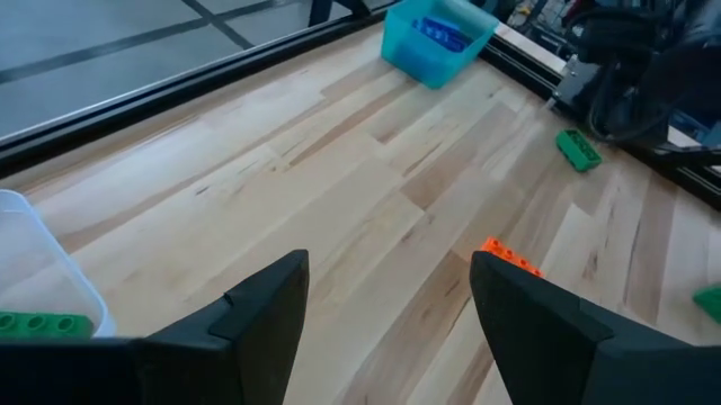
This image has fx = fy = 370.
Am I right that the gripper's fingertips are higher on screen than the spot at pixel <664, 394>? yes
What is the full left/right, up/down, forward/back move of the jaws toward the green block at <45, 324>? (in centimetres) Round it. left by 21 centimetres; down by 9 centimetres; forward by 9 centimetres
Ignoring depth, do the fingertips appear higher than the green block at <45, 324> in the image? yes
